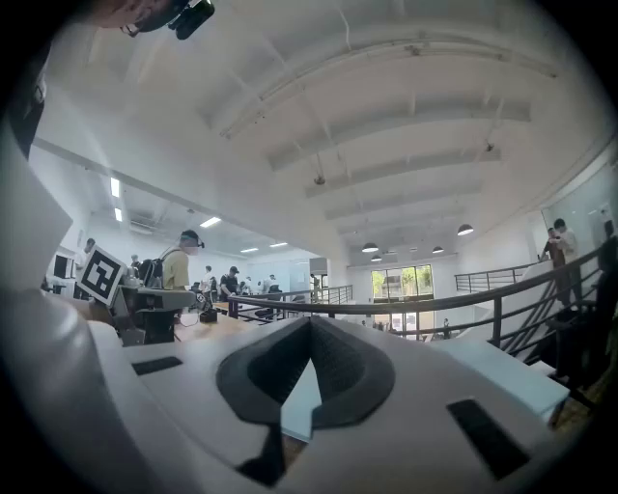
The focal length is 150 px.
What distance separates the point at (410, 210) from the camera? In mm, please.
4729 mm.

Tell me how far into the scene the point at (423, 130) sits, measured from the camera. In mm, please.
1930 mm.

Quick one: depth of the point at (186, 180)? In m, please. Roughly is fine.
1.42 m.

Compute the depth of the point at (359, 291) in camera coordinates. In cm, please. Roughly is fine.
735 cm.

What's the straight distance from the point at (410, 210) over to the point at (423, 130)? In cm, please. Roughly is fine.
332 cm.

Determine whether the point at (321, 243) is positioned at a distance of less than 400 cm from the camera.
No.

